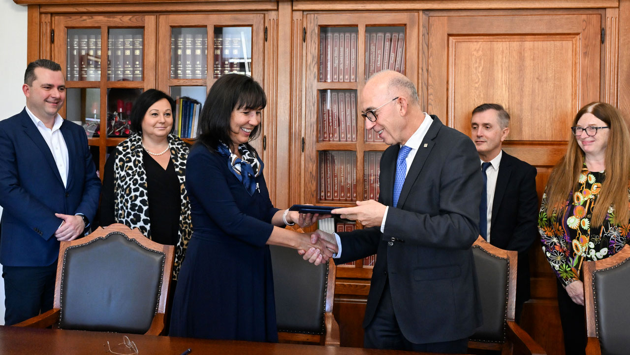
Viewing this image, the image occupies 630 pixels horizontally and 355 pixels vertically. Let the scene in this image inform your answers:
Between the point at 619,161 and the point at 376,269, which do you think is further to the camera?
the point at 619,161

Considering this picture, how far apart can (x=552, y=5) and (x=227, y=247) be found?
8.63 ft

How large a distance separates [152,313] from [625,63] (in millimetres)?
3102

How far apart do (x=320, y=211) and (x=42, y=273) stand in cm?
180

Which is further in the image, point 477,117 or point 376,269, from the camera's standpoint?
point 477,117

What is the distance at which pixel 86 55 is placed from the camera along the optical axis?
3.67 m

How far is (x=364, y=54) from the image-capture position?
11.4 ft

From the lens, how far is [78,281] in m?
2.24

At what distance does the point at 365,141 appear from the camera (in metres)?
3.52

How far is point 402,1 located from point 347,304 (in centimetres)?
203

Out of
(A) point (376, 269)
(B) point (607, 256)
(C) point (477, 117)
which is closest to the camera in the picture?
(A) point (376, 269)

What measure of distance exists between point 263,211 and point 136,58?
6.60ft

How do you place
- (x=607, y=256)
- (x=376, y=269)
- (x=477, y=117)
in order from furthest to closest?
(x=477, y=117), (x=607, y=256), (x=376, y=269)

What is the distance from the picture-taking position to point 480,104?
11.1 ft

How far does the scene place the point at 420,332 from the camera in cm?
182

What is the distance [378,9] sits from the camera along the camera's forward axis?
3.41 m

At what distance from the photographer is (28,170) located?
2.81 meters

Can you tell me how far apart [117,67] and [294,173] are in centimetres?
146

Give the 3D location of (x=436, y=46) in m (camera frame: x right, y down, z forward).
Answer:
(0.79, -0.85, 3.39)

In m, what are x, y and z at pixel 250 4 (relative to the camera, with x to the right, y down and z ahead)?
(-0.43, -1.15, 3.47)

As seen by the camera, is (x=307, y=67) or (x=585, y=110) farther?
(x=307, y=67)

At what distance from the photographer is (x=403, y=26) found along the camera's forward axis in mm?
3445

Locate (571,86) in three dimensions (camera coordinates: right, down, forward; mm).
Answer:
(1636, -583, 3316)
